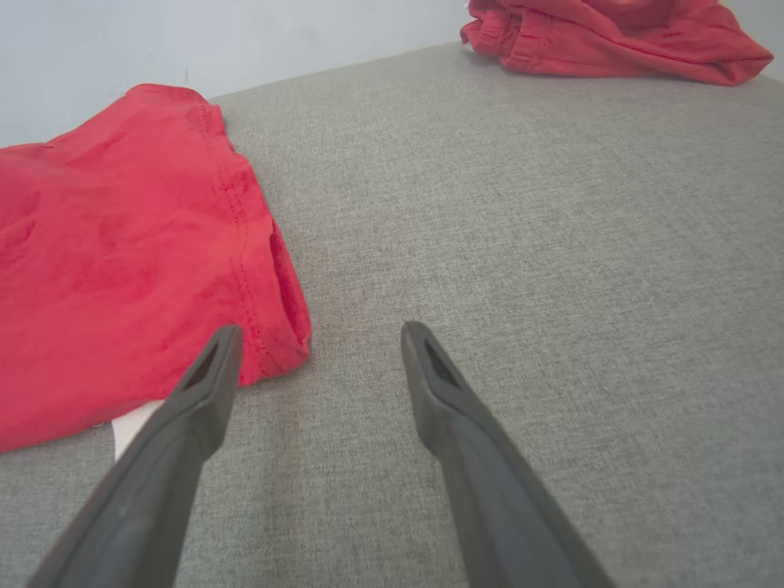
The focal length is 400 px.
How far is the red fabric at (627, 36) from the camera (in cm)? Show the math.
True size ≈ 19.2 cm
Edge pixels: (464, 27), (758, 45)
Size in pixels = √((758 - 464)² + (45 - 27)²) = 295 px
Distance = focal length × true size / size in pixels = 400 × 19.2 / 295 = 26.0 cm
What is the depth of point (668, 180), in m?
0.17
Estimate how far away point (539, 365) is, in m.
0.13
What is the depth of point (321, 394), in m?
0.14
